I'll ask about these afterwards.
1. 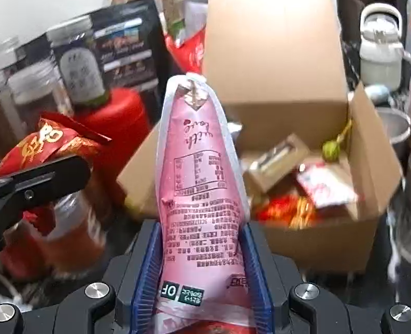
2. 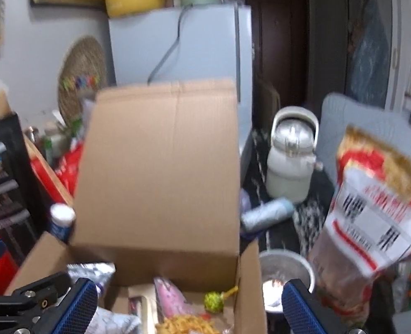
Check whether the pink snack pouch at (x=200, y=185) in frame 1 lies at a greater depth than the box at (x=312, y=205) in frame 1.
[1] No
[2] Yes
1

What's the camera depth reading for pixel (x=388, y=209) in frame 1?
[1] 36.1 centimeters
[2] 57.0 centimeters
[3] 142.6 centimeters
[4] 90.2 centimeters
1

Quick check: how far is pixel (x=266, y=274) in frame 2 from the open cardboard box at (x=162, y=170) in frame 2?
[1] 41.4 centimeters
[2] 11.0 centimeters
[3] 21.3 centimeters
3

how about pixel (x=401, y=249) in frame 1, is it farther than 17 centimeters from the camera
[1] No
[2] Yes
2

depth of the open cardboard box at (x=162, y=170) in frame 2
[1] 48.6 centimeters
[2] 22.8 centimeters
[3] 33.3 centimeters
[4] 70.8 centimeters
3

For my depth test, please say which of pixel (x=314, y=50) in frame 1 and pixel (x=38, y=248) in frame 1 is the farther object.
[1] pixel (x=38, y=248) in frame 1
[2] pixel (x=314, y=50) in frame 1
2

